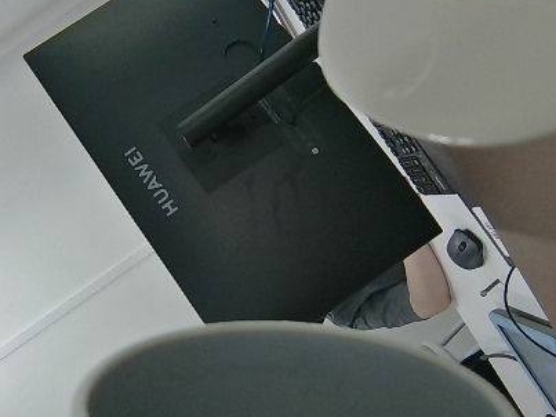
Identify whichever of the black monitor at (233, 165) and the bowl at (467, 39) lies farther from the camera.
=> The black monitor
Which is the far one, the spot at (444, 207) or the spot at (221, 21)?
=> The spot at (444, 207)
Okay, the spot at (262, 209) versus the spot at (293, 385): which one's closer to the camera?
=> The spot at (293, 385)
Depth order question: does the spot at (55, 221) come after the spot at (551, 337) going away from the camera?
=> Yep
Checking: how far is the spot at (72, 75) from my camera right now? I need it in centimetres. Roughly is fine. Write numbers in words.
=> Eighty-six centimetres
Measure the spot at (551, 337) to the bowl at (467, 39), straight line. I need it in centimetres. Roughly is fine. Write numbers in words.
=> One hundred four centimetres
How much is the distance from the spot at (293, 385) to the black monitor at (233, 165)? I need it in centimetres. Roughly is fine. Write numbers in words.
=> Sixty-seven centimetres
